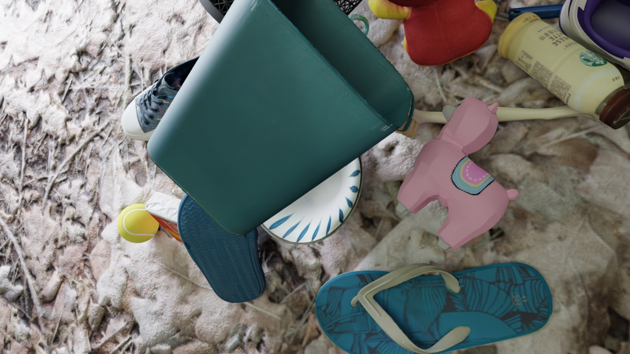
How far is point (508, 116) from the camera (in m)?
0.525
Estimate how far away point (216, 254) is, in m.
0.611
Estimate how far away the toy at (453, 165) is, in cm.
49.8
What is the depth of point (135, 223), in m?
0.718
